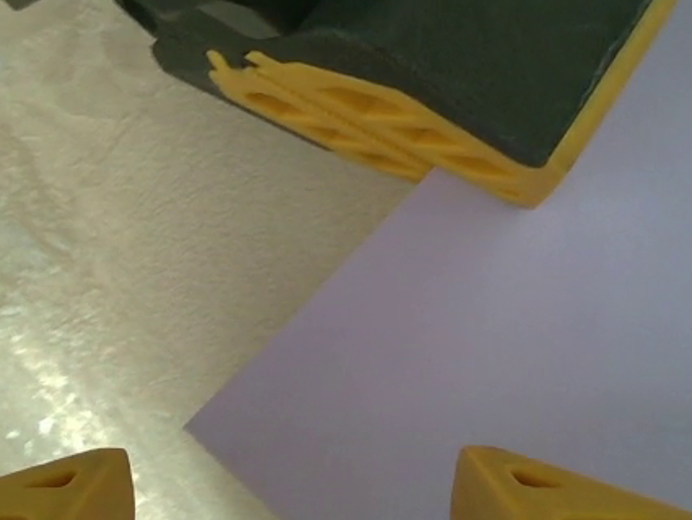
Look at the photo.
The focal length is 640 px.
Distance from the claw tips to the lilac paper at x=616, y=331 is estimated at 0.066 metres.
